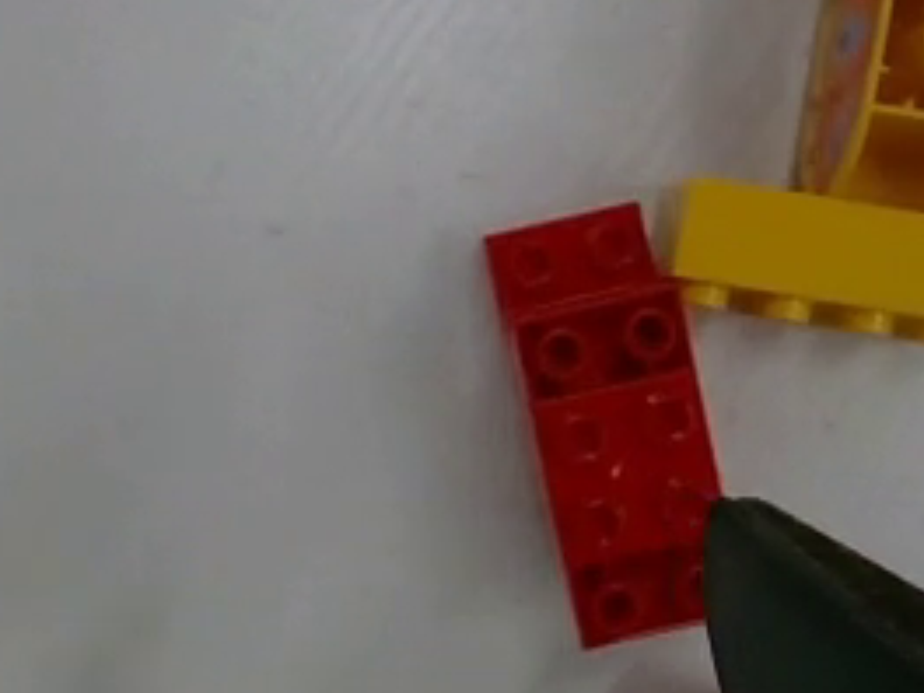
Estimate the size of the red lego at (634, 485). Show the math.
Actual size ≈ 8.0 cm
Opposite edges: (569, 221), (670, 629)
Apparent size = √((670 - 569)² + (629 - 221)²) = 420 px
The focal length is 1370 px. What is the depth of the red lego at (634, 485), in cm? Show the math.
Depth = focal length × actual size / apparent size = 1370 × 8.0 / 420 = 26.1 cm
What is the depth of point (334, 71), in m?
0.286
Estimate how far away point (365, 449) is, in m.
0.290
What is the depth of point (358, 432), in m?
0.290
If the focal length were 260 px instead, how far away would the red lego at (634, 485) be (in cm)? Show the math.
Depth = focal length × actual size / apparent size = 260 × 8.0 / 420 = 5.0 cm
